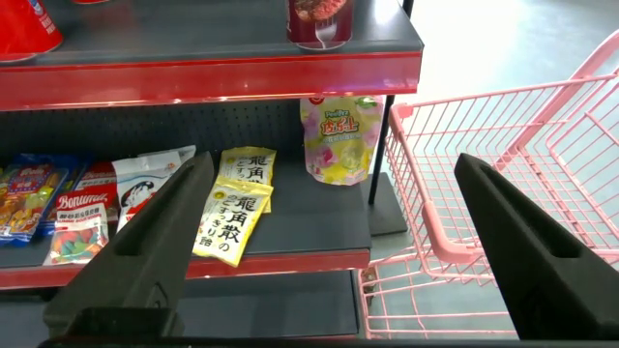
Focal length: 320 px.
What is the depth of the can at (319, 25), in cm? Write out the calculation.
Physical span ≈ 5.9 cm
Edges: (287, 25), (352, 25)
Span in the image = 352 − 287 = 65 px
Distance from the camera = focal length × physical span / span in the image = 320 × 5.9 / 65 = 29.0 cm
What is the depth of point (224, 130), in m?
0.761
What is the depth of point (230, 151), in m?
0.786
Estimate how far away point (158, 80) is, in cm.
30.8
